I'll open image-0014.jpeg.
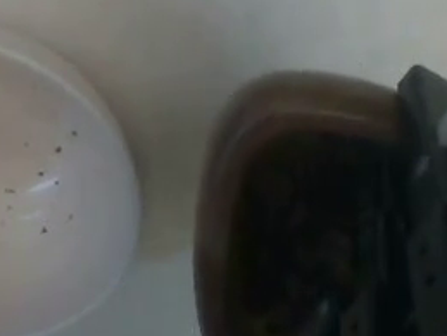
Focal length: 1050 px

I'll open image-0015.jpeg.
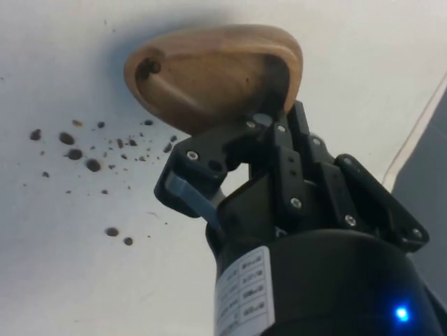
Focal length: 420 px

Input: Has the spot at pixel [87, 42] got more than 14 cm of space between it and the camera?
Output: yes
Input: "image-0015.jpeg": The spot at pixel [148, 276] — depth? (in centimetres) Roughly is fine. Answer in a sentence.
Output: The estimated depth of the spot at pixel [148, 276] from the camera is 43 cm.
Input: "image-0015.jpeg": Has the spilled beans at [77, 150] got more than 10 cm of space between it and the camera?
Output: yes
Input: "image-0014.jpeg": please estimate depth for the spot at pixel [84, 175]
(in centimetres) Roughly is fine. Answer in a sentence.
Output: In camera coordinates, the spot at pixel [84, 175] has a depth of 40 cm.
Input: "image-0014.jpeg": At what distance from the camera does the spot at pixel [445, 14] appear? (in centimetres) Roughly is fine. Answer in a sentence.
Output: The estimated depth of the spot at pixel [445, 14] from the camera is 38 cm.
